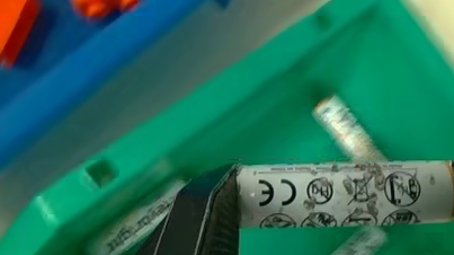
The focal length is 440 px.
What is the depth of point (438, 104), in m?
0.182
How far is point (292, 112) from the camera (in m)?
0.218
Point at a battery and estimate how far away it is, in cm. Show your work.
Location: (343, 194)
Edges: (345, 163), (347, 225)
Apparent span = sqrt((347 - 345)^2 + (225 - 163)^2) = 62 px
Actual span ≈ 1.4 cm
Depth = focal length * actual span / apparent span = 440 * 1.4 / 62 = 9.9 cm
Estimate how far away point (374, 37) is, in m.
0.179
